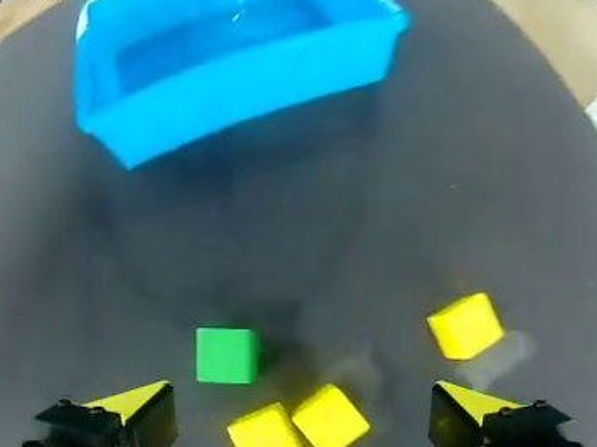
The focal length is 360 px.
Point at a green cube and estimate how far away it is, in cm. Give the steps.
Position in the image: (226, 355)
Edges: (195, 356), (258, 356)
Span in the image = 258 - 195 = 63 px
Physical span ≈ 3.4 cm
Distance = focal length × physical span / span in the image = 360 × 3.4 / 63 = 19.4 cm
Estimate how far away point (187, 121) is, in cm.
21.9
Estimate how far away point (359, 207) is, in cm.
23.1
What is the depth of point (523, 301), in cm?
21.6
